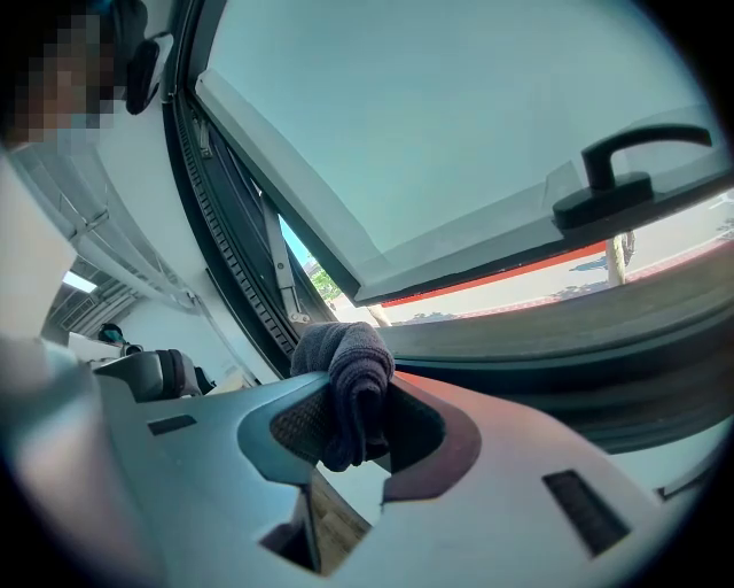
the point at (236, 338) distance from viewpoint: 2.574 meters
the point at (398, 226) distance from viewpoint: 0.250 meters
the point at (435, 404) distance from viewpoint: 0.063 meters
